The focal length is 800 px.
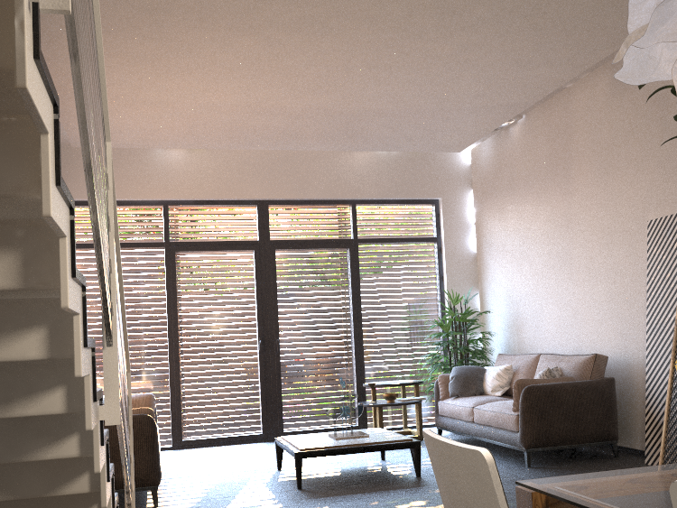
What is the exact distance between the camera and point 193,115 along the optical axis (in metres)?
7.94

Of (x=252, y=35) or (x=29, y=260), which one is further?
(x=252, y=35)

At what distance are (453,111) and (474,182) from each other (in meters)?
2.27

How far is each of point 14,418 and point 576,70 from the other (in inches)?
229

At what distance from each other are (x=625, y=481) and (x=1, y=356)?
172cm

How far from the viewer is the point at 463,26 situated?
5.97 metres

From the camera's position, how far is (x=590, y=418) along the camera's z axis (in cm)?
669

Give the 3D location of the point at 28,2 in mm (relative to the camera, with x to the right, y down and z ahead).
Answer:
(-536, -436, 1439)

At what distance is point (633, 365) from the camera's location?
22.6 ft

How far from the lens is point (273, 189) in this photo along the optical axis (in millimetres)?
9766

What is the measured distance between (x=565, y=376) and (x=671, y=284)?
4.09 ft

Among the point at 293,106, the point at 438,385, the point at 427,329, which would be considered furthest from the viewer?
the point at 427,329

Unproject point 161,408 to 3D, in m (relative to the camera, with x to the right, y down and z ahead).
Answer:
(-2.06, 1.80, 9.34)

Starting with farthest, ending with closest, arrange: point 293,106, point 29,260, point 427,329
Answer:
point 427,329, point 293,106, point 29,260

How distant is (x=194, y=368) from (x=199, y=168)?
2.37m

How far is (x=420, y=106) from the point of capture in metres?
7.94

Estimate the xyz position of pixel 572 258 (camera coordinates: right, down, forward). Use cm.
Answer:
(234, 4, 788)

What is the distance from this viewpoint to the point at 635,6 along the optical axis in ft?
5.55

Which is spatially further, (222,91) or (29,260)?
(222,91)

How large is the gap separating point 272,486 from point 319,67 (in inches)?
136

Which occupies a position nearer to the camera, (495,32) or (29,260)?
(29,260)

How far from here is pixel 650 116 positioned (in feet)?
21.7

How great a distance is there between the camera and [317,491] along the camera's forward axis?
6101 mm
